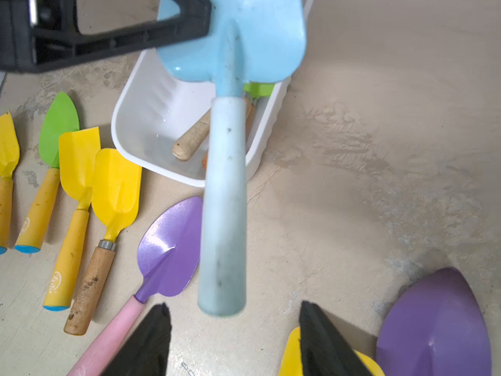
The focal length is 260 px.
Is the target, the purple shovel at pixel x=434, y=351, left or right of where the fingers are?
Options: left | right
Answer:
right
Which vertical adjustment, up or down in the camera picture, aims the jaws straight at the purple shovel at pixel x=434, y=351?
Options: down | up
Answer:
down
Which side would I find the yellow shovel at pixel x=78, y=143 on relative to my fingers, left or right?
Options: left | right
Answer:
left
The bright green shovel at pixel x=60, y=120: left or right of the hand?
Options: left | right
Answer:
left
The yellow shovel at pixel x=78, y=143: still ahead of the fingertips after they advance 0.4 metres in the direction they face?
Options: Yes | No
Answer:
No
Would the hand remain short of the purple shovel at pixel x=434, y=351 following a 0.03 metres forward move along its axis?
Options: Yes | No
Answer:
Yes
